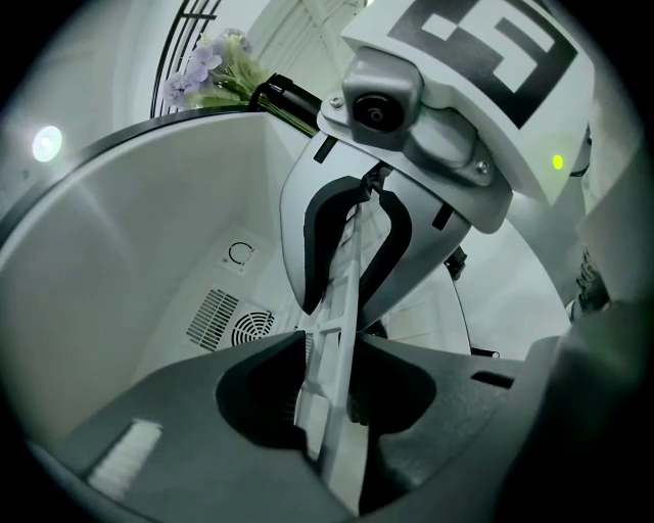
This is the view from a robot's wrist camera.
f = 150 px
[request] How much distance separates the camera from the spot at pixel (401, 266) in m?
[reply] 0.092
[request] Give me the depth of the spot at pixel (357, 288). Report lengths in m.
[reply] 0.100
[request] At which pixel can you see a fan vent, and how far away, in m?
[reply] (251, 328), 0.211 meters
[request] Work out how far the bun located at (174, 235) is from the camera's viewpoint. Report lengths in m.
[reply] Bun not visible.
